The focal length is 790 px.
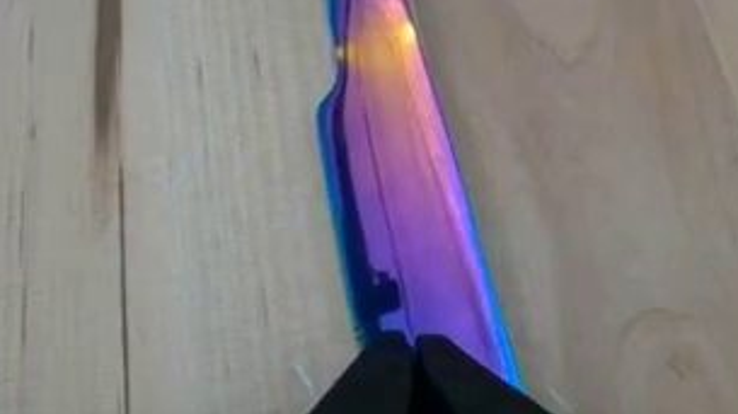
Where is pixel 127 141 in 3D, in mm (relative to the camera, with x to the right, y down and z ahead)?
(-39, -10, 126)

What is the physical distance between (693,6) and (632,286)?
0.152ft

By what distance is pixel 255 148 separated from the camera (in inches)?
4.86

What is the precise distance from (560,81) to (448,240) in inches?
1.25

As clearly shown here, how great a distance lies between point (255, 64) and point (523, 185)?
4.7cm

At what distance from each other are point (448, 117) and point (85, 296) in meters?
0.062

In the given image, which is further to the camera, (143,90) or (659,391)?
(143,90)

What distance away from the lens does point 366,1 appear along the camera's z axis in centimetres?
12.9

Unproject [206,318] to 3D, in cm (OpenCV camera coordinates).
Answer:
(-2.4, 1.6, 11.5)

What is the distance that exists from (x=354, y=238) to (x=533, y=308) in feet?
0.089

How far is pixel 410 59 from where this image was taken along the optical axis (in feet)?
0.405

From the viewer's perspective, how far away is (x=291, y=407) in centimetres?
10.9

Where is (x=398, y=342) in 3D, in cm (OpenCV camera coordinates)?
(0.4, 1.8, 10.3)

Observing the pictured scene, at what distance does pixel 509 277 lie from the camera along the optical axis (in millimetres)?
113

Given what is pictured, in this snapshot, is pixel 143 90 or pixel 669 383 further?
pixel 143 90

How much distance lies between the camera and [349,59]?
0.411ft

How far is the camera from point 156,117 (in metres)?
0.127

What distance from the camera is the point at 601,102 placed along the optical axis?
0.396 ft

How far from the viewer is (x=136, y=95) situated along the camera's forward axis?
12.9 centimetres

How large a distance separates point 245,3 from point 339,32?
0.018 m
